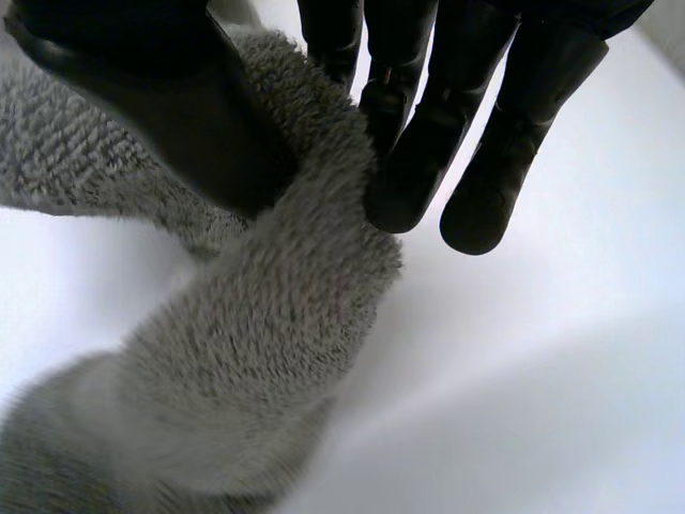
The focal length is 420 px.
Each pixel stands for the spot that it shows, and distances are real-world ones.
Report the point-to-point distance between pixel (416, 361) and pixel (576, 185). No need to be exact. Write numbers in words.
Nine inches.
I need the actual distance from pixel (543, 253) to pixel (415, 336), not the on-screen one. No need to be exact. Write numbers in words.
Five inches.
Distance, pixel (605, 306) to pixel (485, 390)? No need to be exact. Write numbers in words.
Five inches.
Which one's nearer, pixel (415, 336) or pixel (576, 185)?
Pixel (415, 336).
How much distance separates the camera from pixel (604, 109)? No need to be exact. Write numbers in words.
Eighteen inches.
